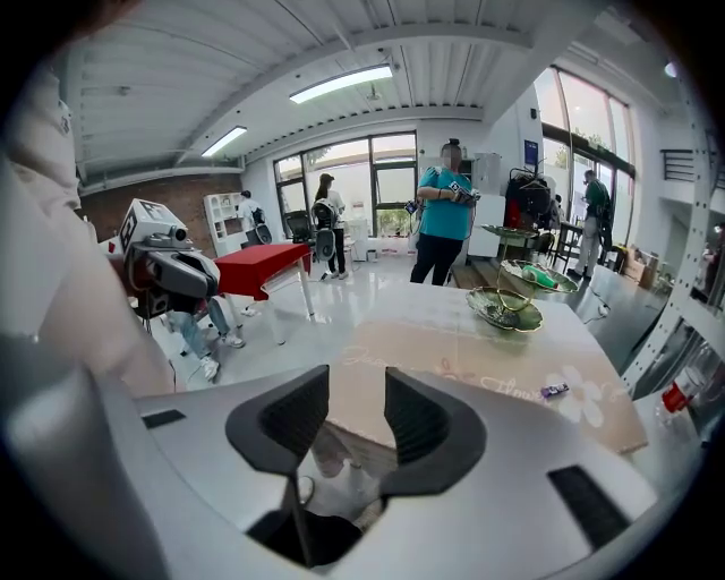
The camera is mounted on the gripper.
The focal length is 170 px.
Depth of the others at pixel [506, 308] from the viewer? About 0.42 m.
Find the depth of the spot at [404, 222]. About 3.50 m.
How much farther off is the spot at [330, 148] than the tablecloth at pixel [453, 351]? About 2.88 m.
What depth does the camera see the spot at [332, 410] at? About 0.27 m.
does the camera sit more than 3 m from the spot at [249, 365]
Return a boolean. False
